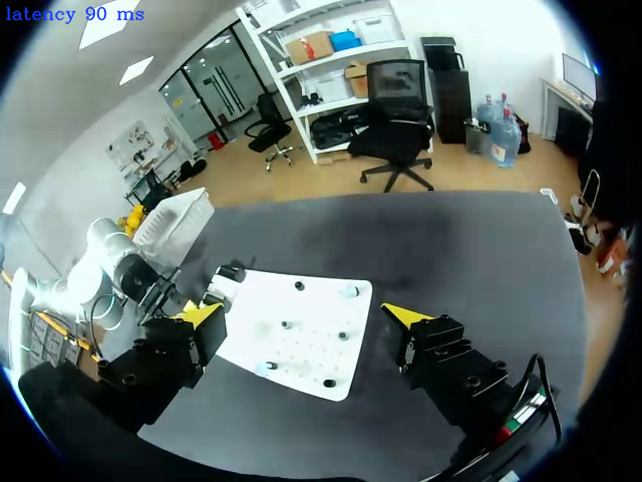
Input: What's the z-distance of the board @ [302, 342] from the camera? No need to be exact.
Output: 25 cm.
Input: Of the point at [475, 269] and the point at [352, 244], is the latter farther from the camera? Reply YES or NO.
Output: YES.
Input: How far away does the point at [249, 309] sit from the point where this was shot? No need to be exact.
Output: 31 cm.
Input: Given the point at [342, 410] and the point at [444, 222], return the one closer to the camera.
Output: The point at [342, 410].
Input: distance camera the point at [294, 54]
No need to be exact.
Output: 119 cm.
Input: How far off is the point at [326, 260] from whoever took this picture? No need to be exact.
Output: 33 cm.
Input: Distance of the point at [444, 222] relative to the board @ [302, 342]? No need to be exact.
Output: 27 cm.
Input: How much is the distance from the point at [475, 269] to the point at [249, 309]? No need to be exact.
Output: 33 cm.
